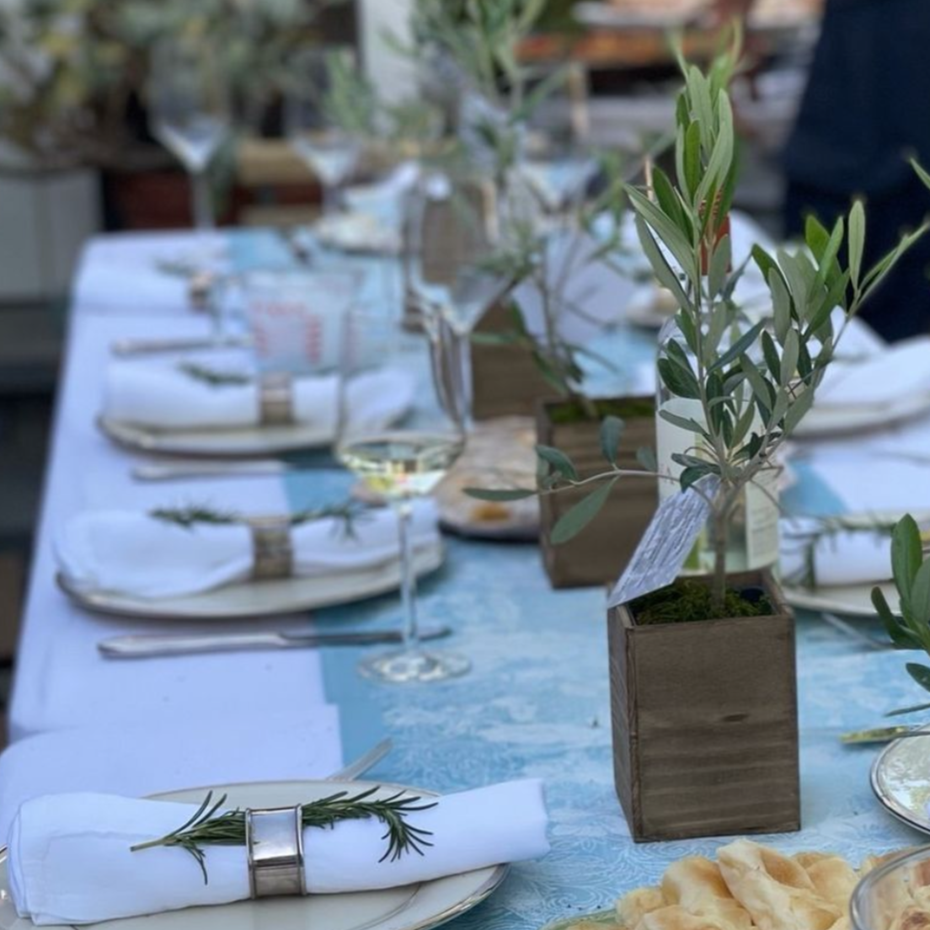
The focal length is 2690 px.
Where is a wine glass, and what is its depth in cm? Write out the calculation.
Position in the image: (399, 466)
Edge pixels: (382, 310), (418, 680)
Size in pixels = sqrt((418 - 382)^2 + (680 - 310)^2) = 372 px
Physical size ≈ 24.2 cm
Depth = focal length * physical size / size in pixels = 2690 * 24.2 / 372 = 175.0 cm
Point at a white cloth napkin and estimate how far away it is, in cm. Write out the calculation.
Position in the image: (158, 881)
Edge pixels: (9, 870), (545, 832)
Size in pixels = sqrt((545 - 9)^2 + (870 - 832)^2) = 537 px
Physical size ≈ 27.6 cm
Depth = focal length * physical size / size in pixels = 2690 * 27.6 / 537 = 138.3 cm
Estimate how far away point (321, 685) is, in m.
1.714
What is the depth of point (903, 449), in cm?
219.1
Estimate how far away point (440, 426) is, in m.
1.757
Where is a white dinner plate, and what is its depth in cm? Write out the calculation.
Position in the image: (260, 593)
Edge pixels: (75, 602), (441, 562)
Size in pixels = sqrt((441 - 75)^2 + (602 - 562)^2) = 368 px
Physical size ≈ 25.0 cm
Depth = focal length * physical size / size in pixels = 2690 * 25.0 / 368 = 182.7 cm
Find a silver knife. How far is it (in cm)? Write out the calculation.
Position in the image: (247, 641)
Edge pixels: (97, 646), (448, 632)
Size in pixels = sqrt((448 - 97)^2 + (646 - 632)^2) = 351 px
Physical size ≈ 23.1 cm
Depth = focal length * physical size / size in pixels = 2690 * 23.1 / 351 = 177.0 cm
